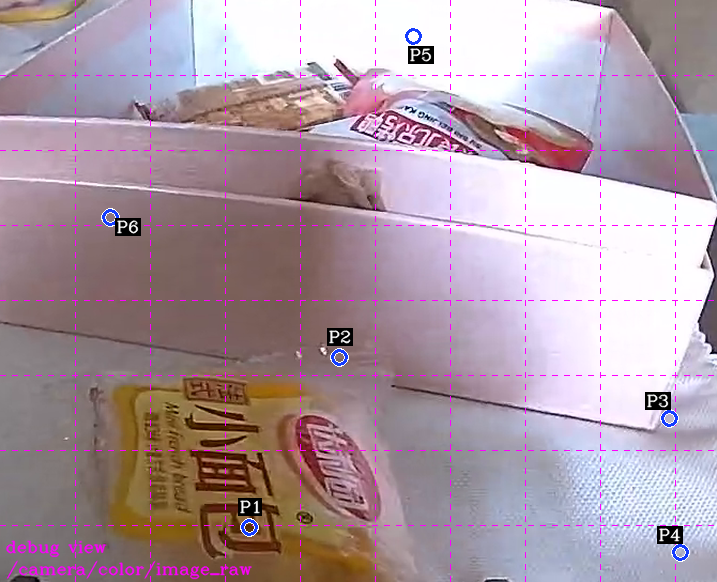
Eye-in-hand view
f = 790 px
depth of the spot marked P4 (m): 0.170
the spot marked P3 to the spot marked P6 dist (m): 0.158
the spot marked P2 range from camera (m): 0.207
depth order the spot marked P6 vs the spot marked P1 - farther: spot marked P6
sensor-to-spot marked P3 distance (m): 0.208
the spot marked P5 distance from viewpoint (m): 0.349
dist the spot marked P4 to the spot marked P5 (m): 0.254
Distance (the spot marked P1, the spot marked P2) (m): 0.092
